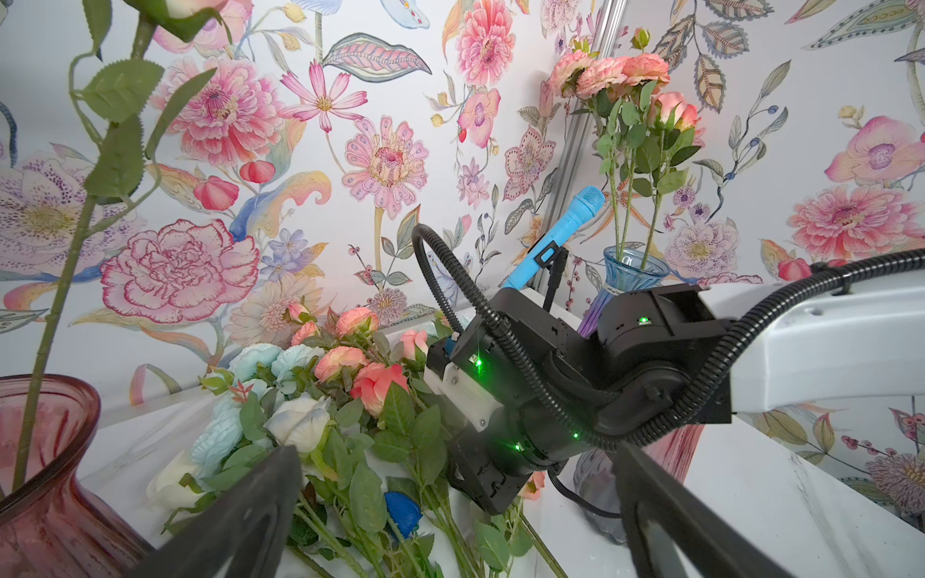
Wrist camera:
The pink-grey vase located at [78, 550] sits 25.6 centimeters from the gripper's fingertips.
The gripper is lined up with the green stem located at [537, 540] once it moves 8.3 centimeters right and 28.8 centimeters down.
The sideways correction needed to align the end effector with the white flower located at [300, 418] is 16.3 centimeters left.
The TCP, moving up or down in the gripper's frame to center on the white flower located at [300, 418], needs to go 18.0 centimeters down.
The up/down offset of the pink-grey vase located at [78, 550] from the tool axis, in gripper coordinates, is 12.7 centimeters down.
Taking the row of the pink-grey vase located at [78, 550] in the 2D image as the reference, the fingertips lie above it.
